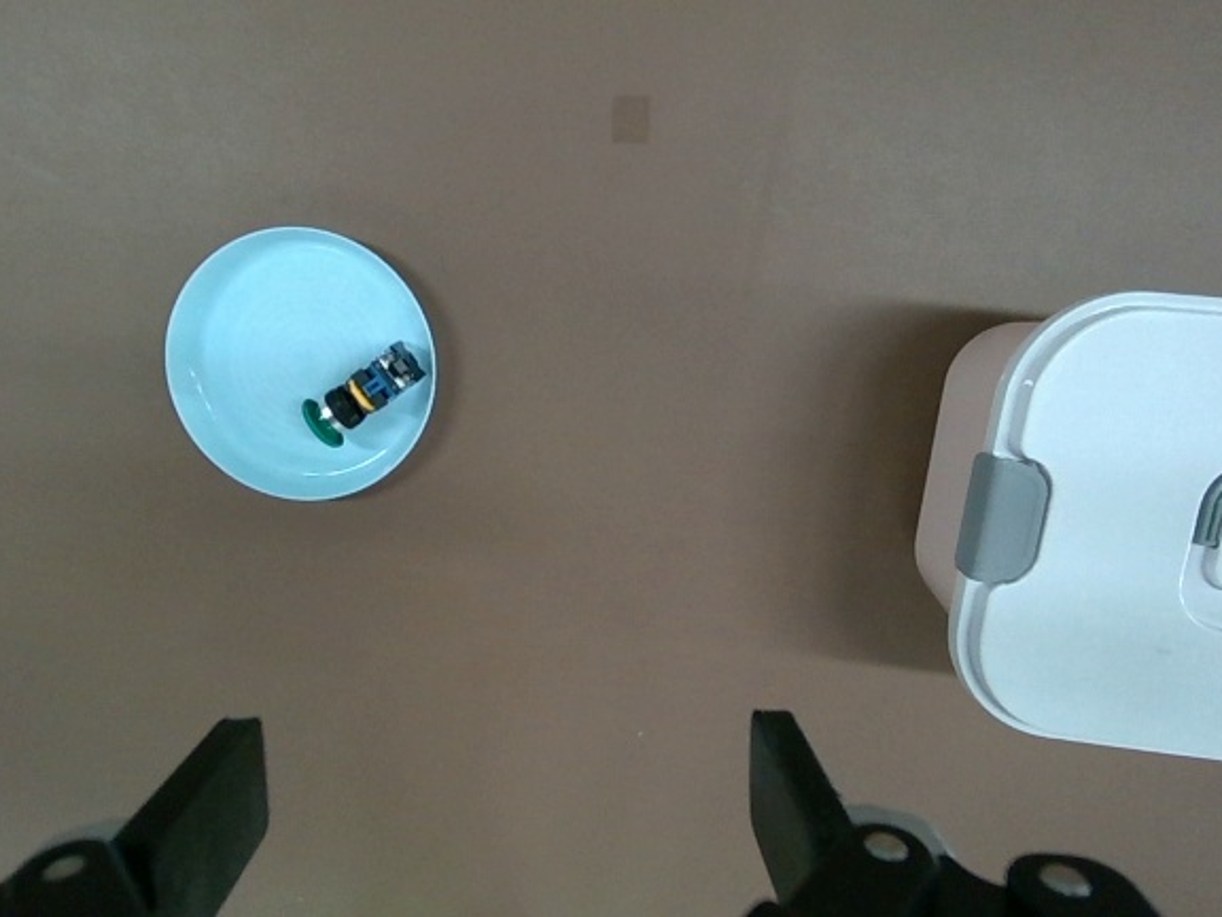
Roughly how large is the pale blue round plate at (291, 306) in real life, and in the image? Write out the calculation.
Physical size ~ 18.5 cm
Edge pixels: (301, 228), (301, 499)
Apparent size = 499 - 228 = 271 px
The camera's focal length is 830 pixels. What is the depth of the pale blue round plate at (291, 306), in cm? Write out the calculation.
Distance = focal length * physical size / apparent size = 830 * 18.5 / 271 = 56.7 cm
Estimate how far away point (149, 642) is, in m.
0.613
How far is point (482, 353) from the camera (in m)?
0.562
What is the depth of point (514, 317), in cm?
55.7
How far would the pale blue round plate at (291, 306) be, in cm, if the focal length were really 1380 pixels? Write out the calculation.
Distance = focal length * physical size / apparent size = 1380 * 18.5 / 271 = 94.2 cm
